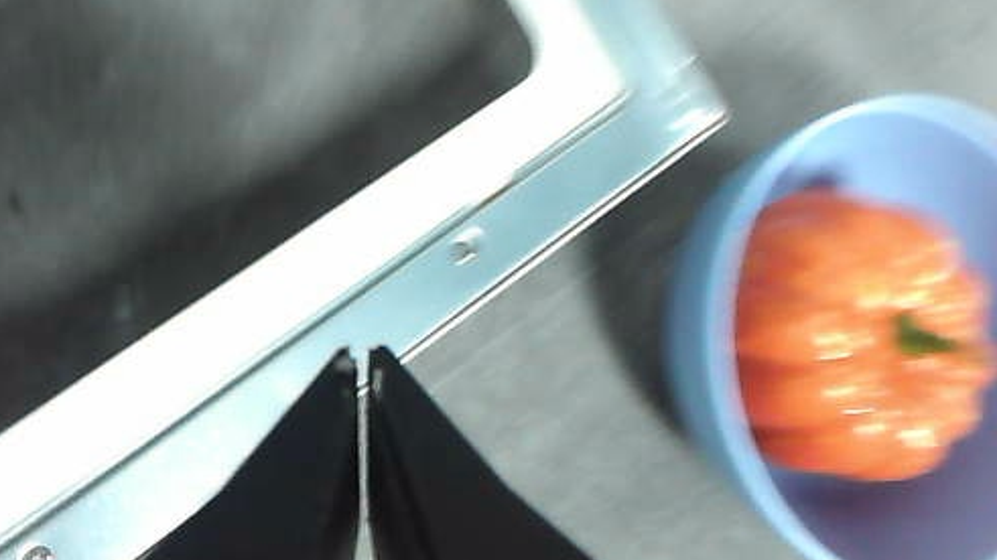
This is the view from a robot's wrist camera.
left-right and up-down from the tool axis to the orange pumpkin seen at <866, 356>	right 13.5 cm, then down 6.8 cm
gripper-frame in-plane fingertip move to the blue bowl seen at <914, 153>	right 17.0 cm, then down 3.0 cm
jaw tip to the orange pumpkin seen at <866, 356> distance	18.8 cm
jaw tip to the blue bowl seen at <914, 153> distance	24.0 cm
